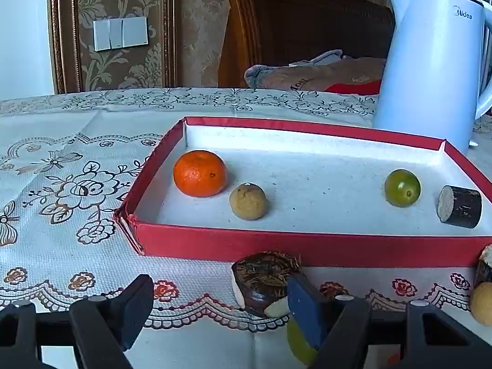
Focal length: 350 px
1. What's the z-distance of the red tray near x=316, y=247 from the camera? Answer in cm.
21.0 cm
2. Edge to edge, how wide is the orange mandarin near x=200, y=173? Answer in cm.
4.6 cm
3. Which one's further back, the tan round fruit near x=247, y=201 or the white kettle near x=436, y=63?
the white kettle
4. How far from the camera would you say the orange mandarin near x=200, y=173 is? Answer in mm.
278 mm
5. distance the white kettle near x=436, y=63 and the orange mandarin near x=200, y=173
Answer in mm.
330 mm
